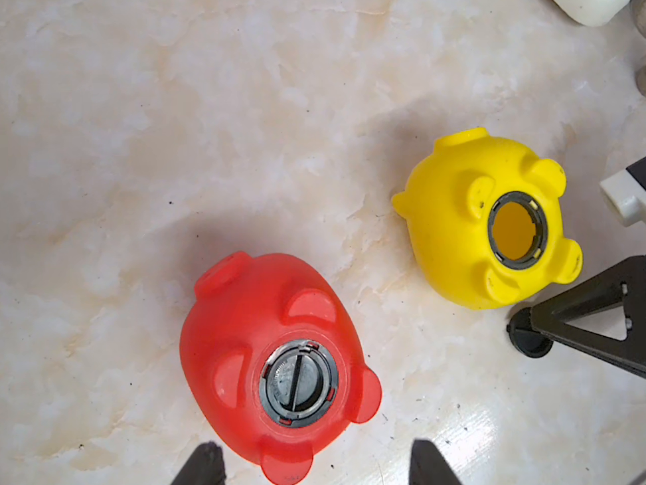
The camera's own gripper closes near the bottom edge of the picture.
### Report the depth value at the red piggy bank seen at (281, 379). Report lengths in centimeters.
24.3

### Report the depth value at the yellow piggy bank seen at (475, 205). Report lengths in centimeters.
26.8

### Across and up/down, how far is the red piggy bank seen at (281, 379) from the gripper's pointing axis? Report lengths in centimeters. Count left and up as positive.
1.5, -9.5

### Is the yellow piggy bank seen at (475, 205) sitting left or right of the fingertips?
right

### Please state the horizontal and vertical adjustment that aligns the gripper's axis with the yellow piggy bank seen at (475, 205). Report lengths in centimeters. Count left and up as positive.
-10.0, -2.6

